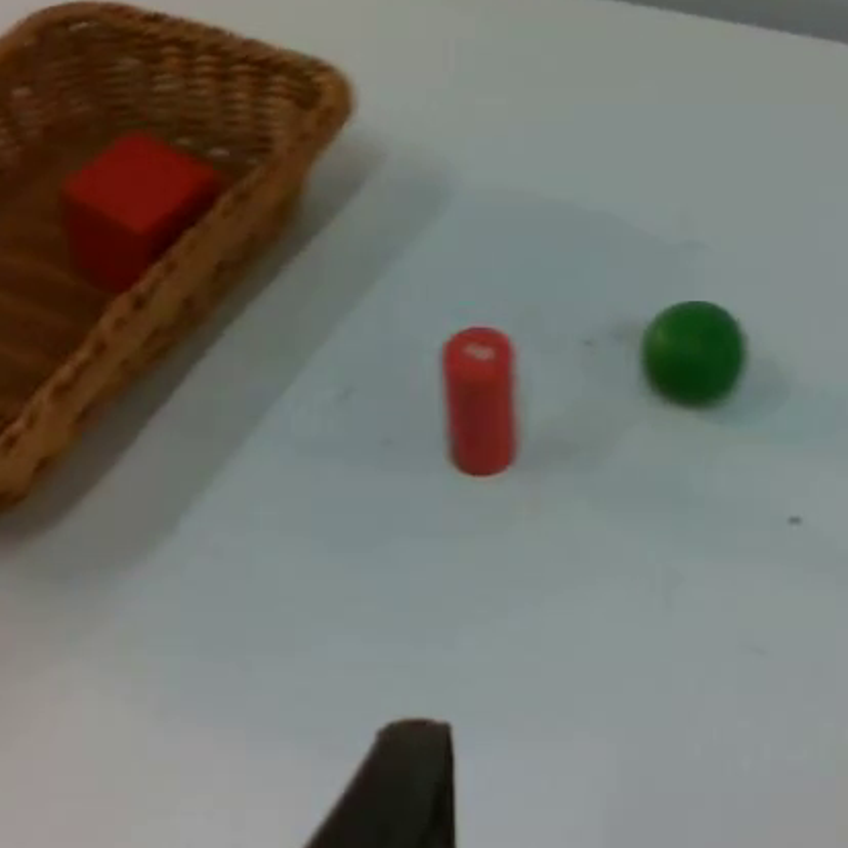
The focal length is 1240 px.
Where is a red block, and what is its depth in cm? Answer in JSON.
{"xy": [132, 201], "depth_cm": 54.9}
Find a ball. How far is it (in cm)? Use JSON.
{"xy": [693, 345], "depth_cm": 52.1}
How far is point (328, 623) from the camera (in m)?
0.476
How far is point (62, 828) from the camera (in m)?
0.425
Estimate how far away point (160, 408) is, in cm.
55.5
